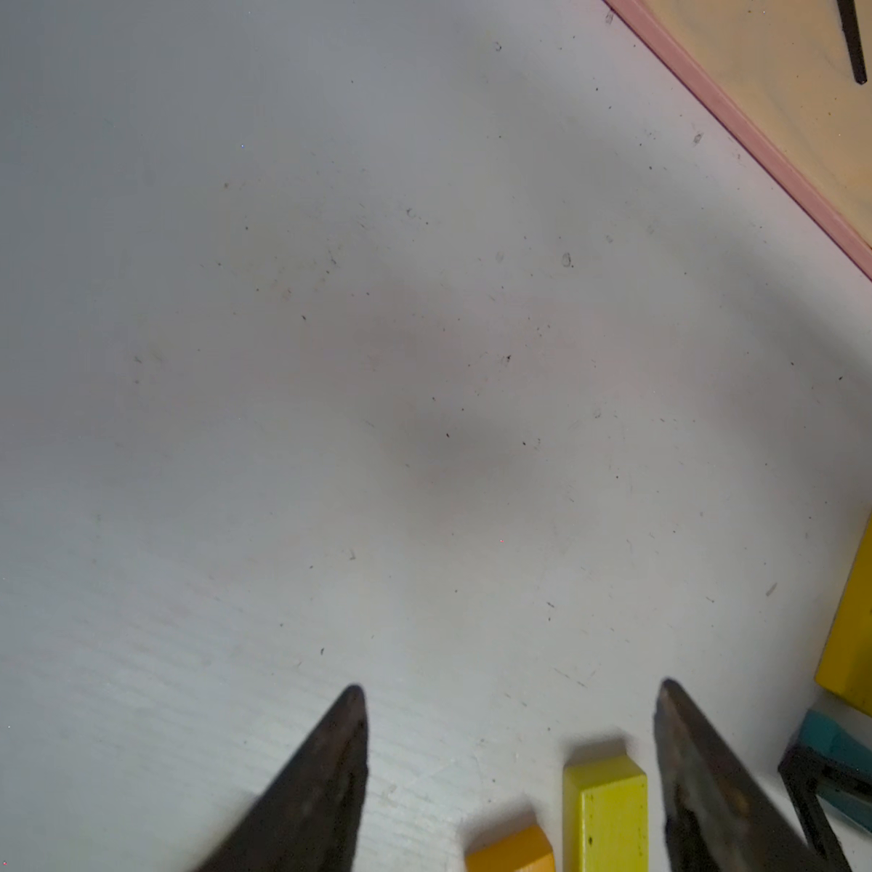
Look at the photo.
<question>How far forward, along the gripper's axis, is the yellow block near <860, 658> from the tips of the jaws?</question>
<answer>Approximately 0.092 m.</answer>
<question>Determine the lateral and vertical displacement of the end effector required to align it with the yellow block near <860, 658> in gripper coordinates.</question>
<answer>Right by 0.162 m, then down by 0.100 m.</answer>
